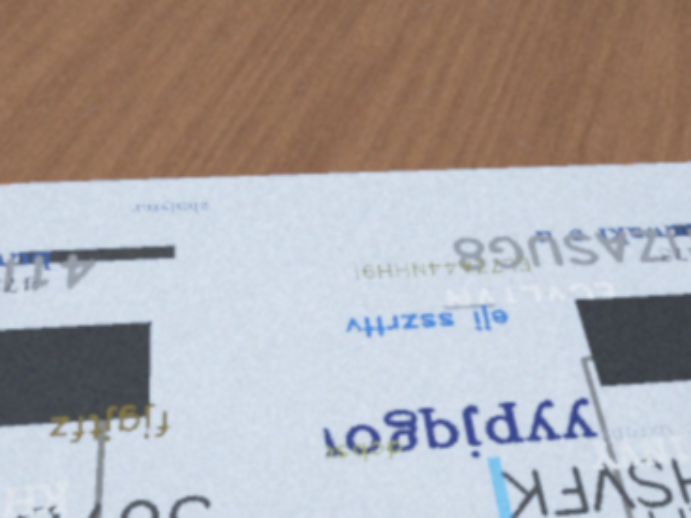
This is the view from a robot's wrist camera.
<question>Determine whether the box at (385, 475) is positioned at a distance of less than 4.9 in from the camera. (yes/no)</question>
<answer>No</answer>
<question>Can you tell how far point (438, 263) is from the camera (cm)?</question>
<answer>23.0 cm</answer>
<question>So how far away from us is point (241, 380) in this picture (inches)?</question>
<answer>8.2 in</answer>
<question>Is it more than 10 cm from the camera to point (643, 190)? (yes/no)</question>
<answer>Yes</answer>
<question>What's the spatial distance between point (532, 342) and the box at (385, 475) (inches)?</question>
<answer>1.8 in</answer>
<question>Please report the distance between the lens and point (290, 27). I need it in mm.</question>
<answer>357 mm</answer>
